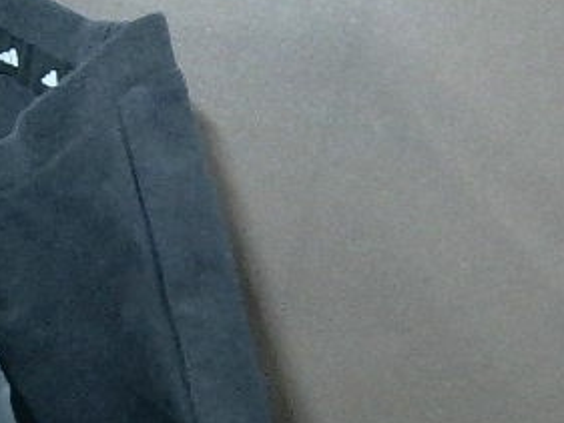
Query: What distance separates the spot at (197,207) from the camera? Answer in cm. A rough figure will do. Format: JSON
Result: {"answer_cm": 24}
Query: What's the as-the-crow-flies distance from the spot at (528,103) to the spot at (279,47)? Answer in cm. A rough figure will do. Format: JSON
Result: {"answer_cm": 6}
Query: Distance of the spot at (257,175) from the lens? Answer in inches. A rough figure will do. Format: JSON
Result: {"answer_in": 10}
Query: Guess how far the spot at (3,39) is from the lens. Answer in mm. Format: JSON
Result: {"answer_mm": 258}
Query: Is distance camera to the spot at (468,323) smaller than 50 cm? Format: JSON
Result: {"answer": true}
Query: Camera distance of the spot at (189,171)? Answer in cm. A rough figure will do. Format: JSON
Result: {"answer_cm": 24}
